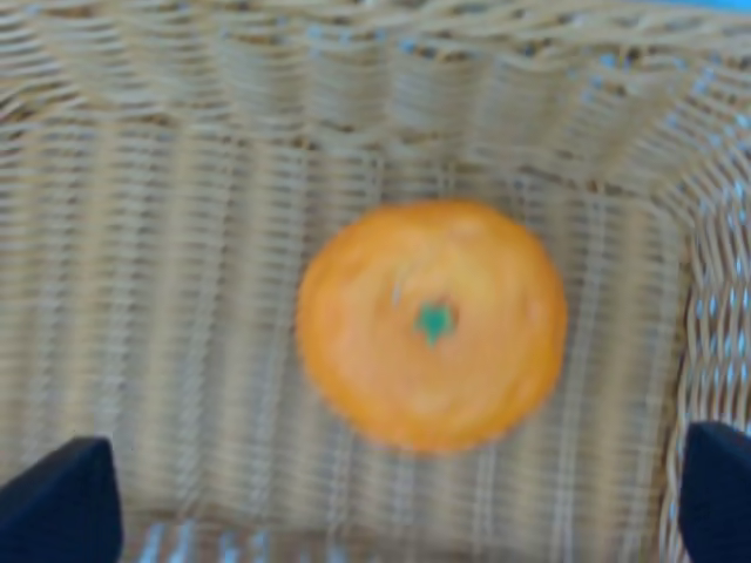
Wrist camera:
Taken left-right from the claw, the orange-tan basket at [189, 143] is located 6.1 cm to the left.
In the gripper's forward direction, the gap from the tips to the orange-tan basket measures 14.1 cm.
